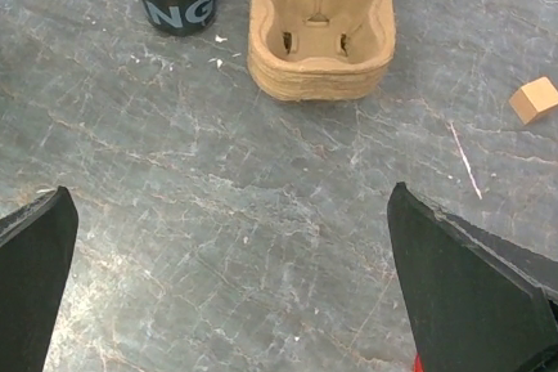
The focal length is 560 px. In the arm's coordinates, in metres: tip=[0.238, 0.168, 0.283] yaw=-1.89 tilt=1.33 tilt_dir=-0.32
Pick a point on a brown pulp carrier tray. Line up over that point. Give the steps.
Brown pulp carrier tray: pixel (320, 39)
Spot straight below the gripper: (244, 325)
Offset right in the picture: about 0.064 m
Offset up in the picture: about 0.216 m
Picture right, in the arm's axes = (cos(yaw), sin(yaw)) = (cos(-1.89), sin(-1.89)) = (-0.314, -0.949)
Picture up, in the arm's axes = (-sin(yaw), cos(yaw)) = (0.949, -0.314)
Move = offset right * picture right + offset up * picture up = 0.064 * (-0.314, -0.949) + 0.216 * (0.949, -0.314) = (0.185, -0.129) m
Target = tip + move = (0.238, 0.168) + (0.185, -0.129) = (0.423, 0.039) m
Length of the move = sqrt(0.185^2 + (-0.129)^2) = 0.226 m
Lined up already (within 0.02 m)? 0.226 >= 0.02, so no
